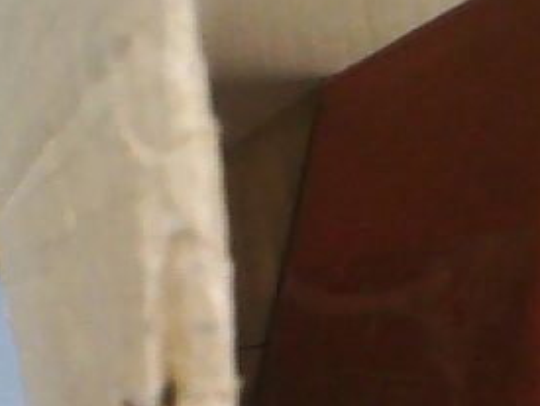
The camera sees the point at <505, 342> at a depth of 187 mm.
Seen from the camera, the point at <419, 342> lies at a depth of 213 mm.
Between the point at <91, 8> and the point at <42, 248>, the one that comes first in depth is the point at <91, 8>.
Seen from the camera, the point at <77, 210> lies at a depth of 98 mm.
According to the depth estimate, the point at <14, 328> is 159 mm from the camera.
